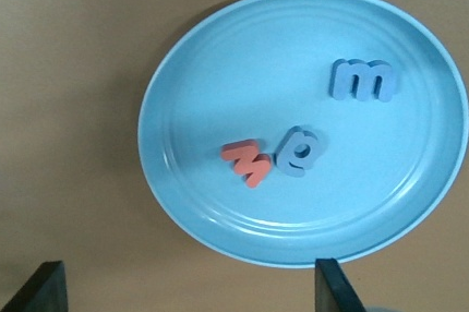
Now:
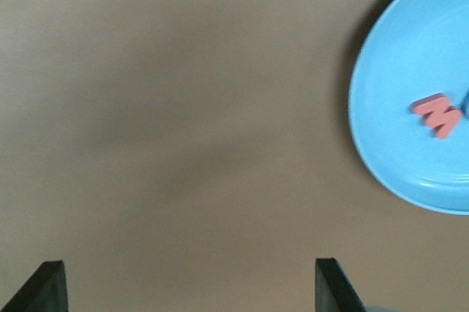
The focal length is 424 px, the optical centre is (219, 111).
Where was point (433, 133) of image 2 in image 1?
[242, 181]
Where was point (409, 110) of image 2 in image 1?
[217, 154]
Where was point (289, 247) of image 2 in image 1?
[102, 269]
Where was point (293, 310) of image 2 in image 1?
out of view
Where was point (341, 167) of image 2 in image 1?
[151, 199]
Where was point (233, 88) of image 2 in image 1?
[29, 104]
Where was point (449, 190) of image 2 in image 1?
[259, 238]
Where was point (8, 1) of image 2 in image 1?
out of view
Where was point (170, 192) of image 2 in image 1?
out of view
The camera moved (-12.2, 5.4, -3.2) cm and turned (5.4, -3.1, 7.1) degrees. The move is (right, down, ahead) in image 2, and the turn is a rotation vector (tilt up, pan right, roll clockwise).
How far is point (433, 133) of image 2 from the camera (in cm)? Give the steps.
Same point in image 1: (242, 181)
Lens distortion: small
With the camera's turn undone = (242, 181) rotated by (-5.4, 3.1, -7.1) degrees = (277, 218)
Disparity in x = 277 - 433 = -156 px
Pixels from centre = 277 - 219 = 58 px
Depth = (focal length * move right - pixels from centre * move ahead) / disparity = (424 * (-12.2) - 58 * (-3.2)) / (-156) = (-5172.8 - (-185.6)) / (-156) = -4987.2 / (-156) = 32.0 cm
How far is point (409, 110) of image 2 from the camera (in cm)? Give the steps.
Same point in image 1: (217, 154)
Lens distortion: small
With the camera's turn undone = (217, 154) rotated by (-5.4, 3.1, -7.1) degrees = (248, 193)
Disparity in x = 248 - 409 = -161 px
Pixels from centre = 248 - 219 = 29 px
Depth = (focal length * move right - pixels from centre * move ahead) / disparity = (424 * (-12.2) - 29 * (-3.2)) / (-161) = (-5172.8 - (-92.8)) / (-161) = -5080 / (-161) = 31.6 cm
